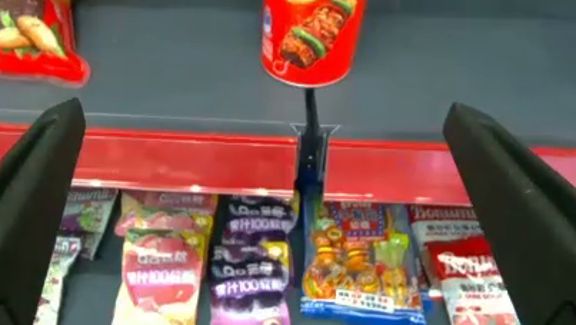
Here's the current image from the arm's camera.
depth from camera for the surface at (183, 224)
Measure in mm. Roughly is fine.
678 mm
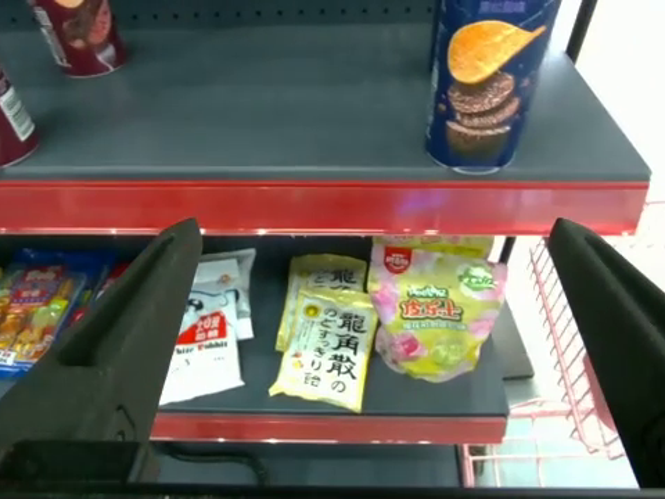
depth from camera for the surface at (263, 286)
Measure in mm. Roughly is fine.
804 mm
